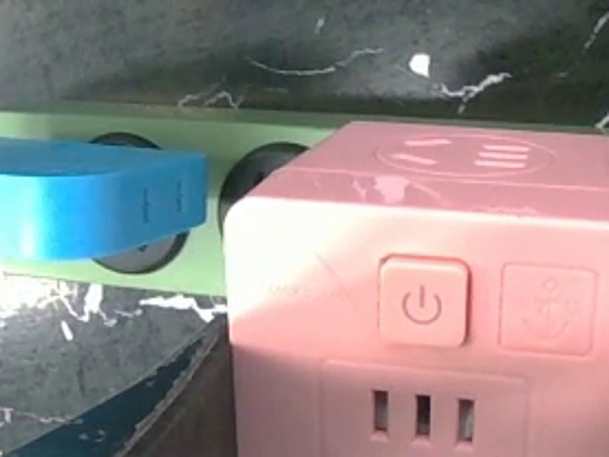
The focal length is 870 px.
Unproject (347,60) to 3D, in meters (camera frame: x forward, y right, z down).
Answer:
(0.231, 0.012, -0.045)

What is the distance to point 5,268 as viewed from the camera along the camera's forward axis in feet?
0.922

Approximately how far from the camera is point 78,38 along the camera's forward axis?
0.856 ft

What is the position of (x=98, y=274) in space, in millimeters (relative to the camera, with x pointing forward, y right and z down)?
(241, -54, 12)

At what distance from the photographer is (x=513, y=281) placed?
114 millimetres

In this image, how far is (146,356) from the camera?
277mm

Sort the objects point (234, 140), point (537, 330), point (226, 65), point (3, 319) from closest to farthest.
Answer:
point (537, 330) < point (234, 140) < point (226, 65) < point (3, 319)

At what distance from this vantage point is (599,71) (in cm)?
20.7

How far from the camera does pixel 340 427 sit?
5.05 inches

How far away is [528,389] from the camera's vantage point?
0.118m

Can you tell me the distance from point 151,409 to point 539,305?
0.051m

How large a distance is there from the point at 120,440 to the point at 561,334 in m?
0.058

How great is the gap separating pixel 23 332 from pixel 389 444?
0.637 feet

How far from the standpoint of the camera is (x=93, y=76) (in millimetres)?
262

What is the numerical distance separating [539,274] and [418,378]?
0.077ft

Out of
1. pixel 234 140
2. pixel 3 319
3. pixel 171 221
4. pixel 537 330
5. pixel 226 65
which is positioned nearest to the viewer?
pixel 537 330

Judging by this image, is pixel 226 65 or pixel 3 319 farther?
pixel 3 319

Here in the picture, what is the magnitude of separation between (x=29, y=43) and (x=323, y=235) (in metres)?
0.176

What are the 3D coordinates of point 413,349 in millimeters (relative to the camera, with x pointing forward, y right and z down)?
(122, 16, 17)

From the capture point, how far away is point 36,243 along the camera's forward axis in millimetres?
170

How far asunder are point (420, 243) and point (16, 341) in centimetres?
20.9

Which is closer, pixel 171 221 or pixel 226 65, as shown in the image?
pixel 171 221

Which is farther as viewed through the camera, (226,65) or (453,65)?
(226,65)
